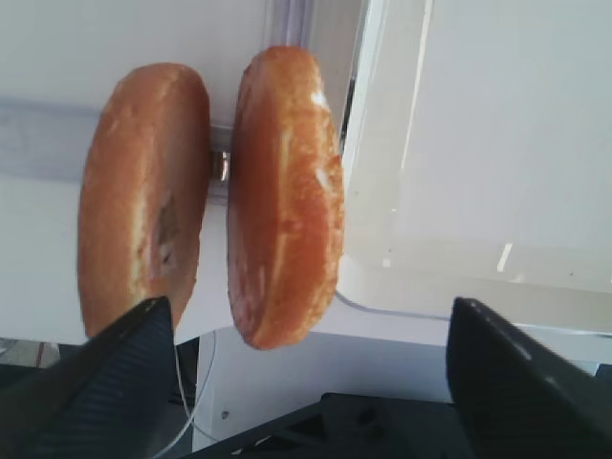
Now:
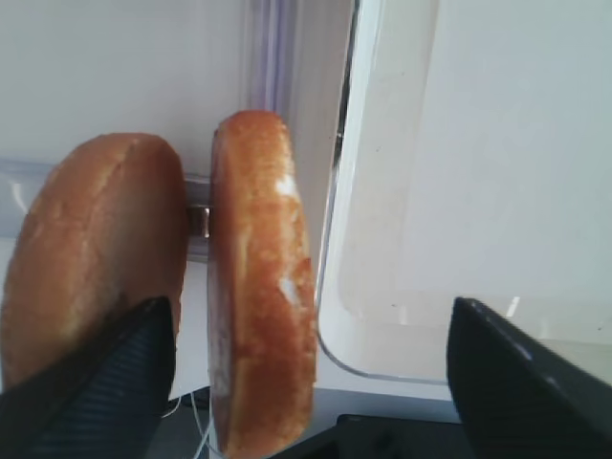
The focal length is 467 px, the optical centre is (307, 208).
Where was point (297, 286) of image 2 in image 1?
[330, 176]
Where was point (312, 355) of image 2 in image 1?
[340, 232]
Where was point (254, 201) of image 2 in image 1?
[294, 107]
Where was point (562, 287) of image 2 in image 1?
[540, 235]
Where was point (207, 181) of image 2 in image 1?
[228, 125]
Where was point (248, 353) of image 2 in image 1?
[288, 229]
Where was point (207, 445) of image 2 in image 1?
[192, 424]
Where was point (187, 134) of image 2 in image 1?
[213, 83]
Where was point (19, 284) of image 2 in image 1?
[98, 166]
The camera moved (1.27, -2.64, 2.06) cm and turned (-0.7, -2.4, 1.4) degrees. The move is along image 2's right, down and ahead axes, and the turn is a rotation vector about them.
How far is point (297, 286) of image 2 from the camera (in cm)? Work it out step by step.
Match in image 1: (330, 176)
Lens distortion: small
With the camera's turn undone = (330, 176) rotated by (0.7, 2.4, -1.4) degrees = (349, 169)
Disparity in y = 169 - 286 = -117 px
Pixels from centre = 169 - 208 = -39 px
Depth = (focal length · move down - pixels from centre · move ahead) / disparity = (467 · (-2.64) - (-39) · 2.06) / (-117) = (-1232.88 - (-80.34)) / (-117) = -1152.54 / (-117) = 9.9 cm
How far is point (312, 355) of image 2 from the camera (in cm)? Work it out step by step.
Match in image 1: (340, 232)
Lens distortion: small
With the camera's turn undone = (340, 232) rotated by (0.7, 2.4, -1.4) degrees = (360, 225)
Disparity in y = 225 - 355 = -130 px
Pixels from centre = 225 - 208 = 17 px
Depth = (focal length · move down - pixels from centre · move ahead) / disparity = (467 · (-2.64) - 17 · 2.06) / (-130) = (-1232.88 - 35.02) / (-130) = -1267.9 / (-130) = 9.8 cm
